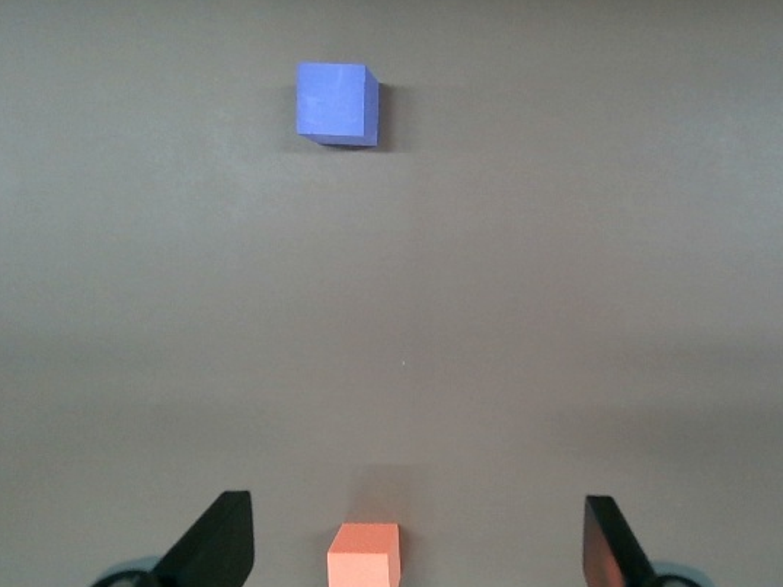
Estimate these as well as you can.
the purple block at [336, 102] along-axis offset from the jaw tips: 34.7cm
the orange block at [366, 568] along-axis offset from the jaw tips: 35.5cm
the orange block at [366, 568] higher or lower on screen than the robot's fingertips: lower
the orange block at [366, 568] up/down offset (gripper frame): 24.3cm down
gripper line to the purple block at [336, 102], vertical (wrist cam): 19.2cm up
